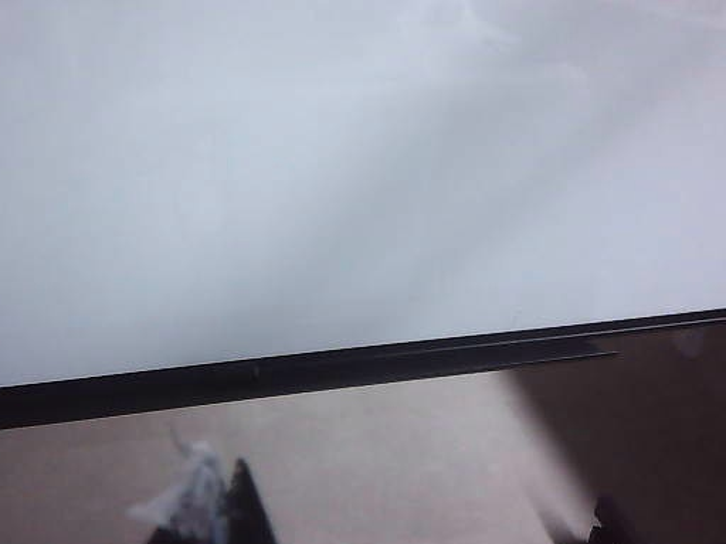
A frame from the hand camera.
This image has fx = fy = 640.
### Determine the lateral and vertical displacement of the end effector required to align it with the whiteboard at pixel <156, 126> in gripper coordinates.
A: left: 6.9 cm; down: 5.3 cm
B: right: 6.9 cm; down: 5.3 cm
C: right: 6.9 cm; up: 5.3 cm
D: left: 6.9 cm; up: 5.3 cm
A

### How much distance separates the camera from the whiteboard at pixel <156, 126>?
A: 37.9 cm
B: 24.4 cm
A

